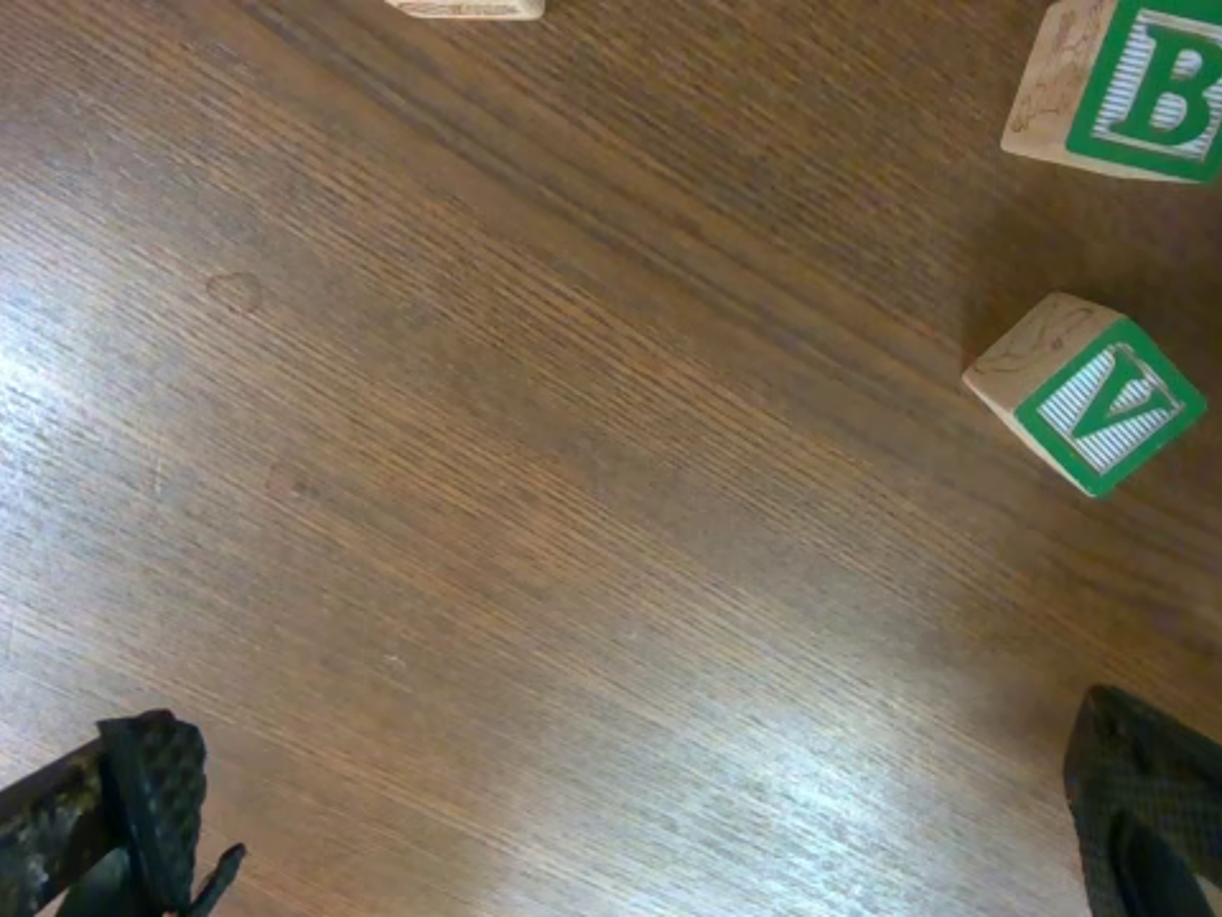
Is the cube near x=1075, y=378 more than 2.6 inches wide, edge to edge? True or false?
False
